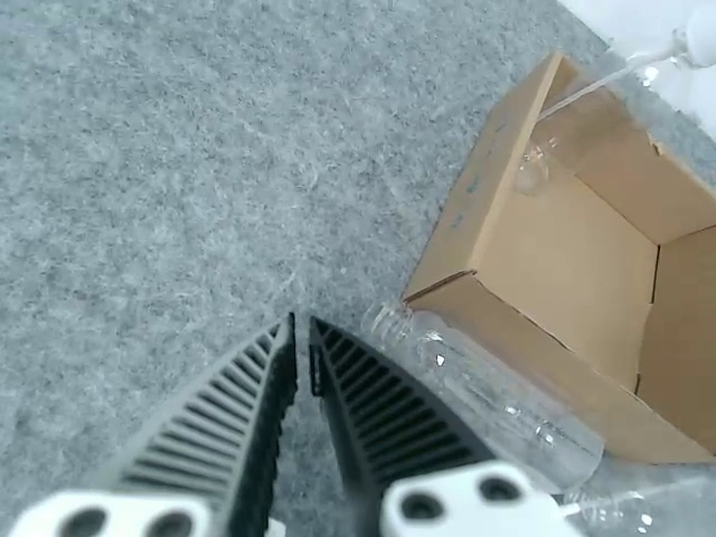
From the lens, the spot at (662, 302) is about 32.6 cm away.
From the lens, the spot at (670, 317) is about 31.1 cm away.
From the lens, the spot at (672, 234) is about 35.0 cm away.
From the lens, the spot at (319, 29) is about 27.0 cm away.
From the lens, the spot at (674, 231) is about 34.6 cm away.
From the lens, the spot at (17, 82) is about 20.0 cm away.
